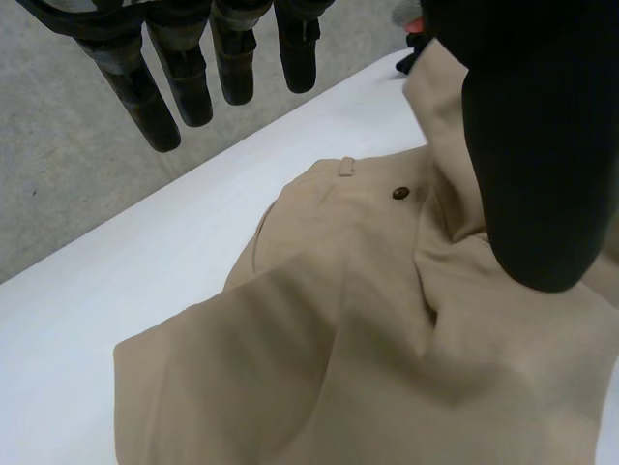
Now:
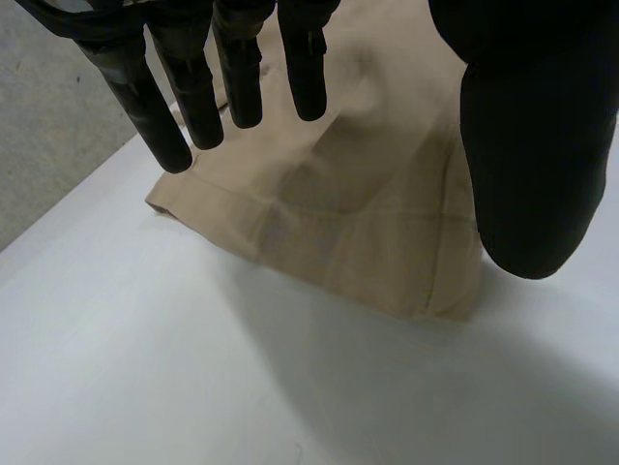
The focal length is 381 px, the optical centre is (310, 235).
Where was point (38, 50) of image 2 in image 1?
[4, 169]
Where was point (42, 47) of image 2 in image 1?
[8, 167]
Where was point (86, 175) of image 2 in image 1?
[22, 270]
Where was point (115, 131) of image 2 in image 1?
[58, 235]
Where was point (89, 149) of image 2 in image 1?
[30, 248]
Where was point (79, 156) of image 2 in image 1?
[20, 253]
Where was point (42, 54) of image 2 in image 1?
[7, 172]
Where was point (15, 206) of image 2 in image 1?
out of view
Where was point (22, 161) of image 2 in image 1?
out of view
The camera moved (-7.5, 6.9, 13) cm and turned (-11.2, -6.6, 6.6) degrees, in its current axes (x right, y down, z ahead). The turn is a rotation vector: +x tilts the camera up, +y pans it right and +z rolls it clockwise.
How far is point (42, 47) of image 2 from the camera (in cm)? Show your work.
In image 1: (8, 167)
Lens distortion: small
Corrected for the turn = (8, 167) rotated by (11.2, 6.6, -6.6) degrees = (53, 128)
Parallax in y = 128 - 47 = 81 px
Pixels from centre = 128 - 235 = -107 px
Depth = (focal length · move down - pixels from centre · move ahead) / parallax = (381 · 6.9 - (-107) · 13) / 81 = (2628.9 - (-1391)) / 81 = 4019.9 / 81 = 49.6 cm
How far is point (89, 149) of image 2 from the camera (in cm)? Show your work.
In image 1: (30, 248)
Lens distortion: small
Corrected for the turn = (30, 248) rotated by (11.2, 6.6, -6.6) degrees = (90, 203)
Parallax in y = 203 - 149 = 54 px
Pixels from centre = 203 - 235 = -32 px
Depth = (focal length · move down - pixels from centre · move ahead) / parallax = (381 · 6.9 - (-32) · 13) / 54 = (2628.9 - (-416)) / 54 = 3044.9 / 54 = 56.4 cm
